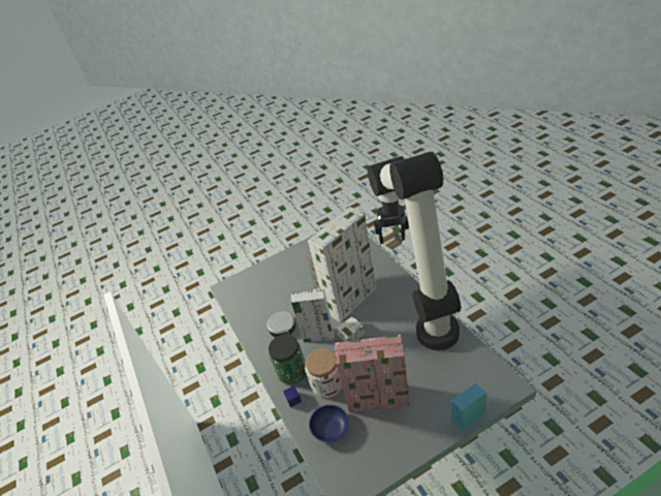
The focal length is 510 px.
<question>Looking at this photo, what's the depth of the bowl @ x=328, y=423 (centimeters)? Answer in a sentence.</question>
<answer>The estimated depth of the bowl @ x=328, y=423 from the camera is 130 centimetres.</answer>
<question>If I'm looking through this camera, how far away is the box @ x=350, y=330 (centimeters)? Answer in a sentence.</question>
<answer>The box @ x=350, y=330 lies at roughly 147 centimetres from the camera.</answer>
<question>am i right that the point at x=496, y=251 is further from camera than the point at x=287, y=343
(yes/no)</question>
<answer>yes</answer>
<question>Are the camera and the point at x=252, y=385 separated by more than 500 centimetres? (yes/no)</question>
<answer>no</answer>
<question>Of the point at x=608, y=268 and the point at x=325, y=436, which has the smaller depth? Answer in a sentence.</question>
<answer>The point at x=608, y=268 and the point at x=325, y=436 differ in depth, and the closer of them is the point at x=325, y=436.</answer>
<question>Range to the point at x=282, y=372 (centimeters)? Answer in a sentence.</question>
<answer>The point at x=282, y=372 is at a depth of 136 centimetres.</answer>
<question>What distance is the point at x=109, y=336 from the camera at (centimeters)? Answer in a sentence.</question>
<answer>Measured from the camera, the point at x=109, y=336 is 255 centimetres away.</answer>
